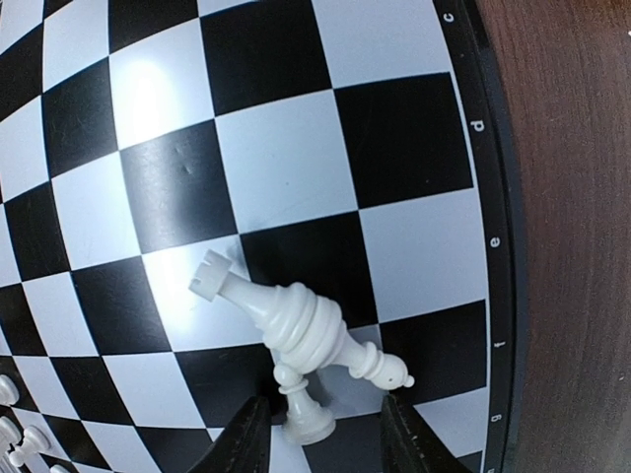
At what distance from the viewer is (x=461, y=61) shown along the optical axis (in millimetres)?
76

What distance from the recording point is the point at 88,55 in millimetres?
79

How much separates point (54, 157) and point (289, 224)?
0.08 meters

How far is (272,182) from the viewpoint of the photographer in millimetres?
84

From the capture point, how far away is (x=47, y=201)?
3.43 inches

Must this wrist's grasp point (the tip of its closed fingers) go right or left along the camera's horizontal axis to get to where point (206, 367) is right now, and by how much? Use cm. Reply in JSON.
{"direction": "left", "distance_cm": 3.7}

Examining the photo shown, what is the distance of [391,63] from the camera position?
0.254ft

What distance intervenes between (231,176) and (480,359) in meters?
0.09

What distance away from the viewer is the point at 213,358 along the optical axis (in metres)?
0.09

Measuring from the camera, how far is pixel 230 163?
83mm

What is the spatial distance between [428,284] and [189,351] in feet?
0.24

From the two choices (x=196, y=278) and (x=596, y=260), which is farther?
(x=596, y=260)

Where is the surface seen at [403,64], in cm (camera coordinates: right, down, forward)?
(2.1, -4.4, 7.7)

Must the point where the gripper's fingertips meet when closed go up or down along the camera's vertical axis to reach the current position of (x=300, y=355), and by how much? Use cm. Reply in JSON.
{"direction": "up", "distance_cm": 2.7}

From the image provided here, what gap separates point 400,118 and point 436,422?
94mm

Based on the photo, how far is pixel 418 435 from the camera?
0.222 ft

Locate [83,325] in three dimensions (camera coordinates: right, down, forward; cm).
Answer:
(-8.3, 3.2, 9.4)

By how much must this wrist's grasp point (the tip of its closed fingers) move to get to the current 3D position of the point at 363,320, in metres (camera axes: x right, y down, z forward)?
(0.010, -0.031, -0.003)

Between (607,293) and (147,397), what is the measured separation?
182 millimetres

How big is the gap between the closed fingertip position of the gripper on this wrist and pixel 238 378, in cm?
2.9

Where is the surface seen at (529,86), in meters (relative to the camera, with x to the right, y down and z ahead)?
(0.071, -0.050, 0.090)

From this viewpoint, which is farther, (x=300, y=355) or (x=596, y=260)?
(x=596, y=260)

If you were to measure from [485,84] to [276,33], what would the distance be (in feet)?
0.19

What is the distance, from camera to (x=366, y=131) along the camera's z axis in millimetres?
81
